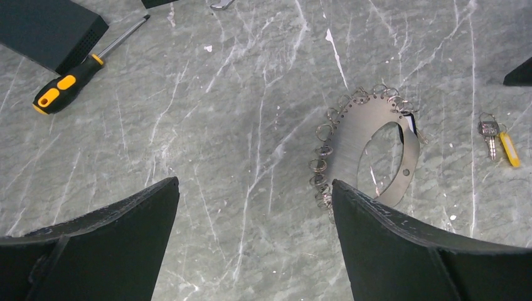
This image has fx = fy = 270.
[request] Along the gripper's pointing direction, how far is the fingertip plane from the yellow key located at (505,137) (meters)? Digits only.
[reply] 0.164
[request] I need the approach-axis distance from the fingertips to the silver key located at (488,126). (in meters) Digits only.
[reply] 0.180
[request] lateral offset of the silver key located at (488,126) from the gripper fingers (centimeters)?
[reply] right: 30.9
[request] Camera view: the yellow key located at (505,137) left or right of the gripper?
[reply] right
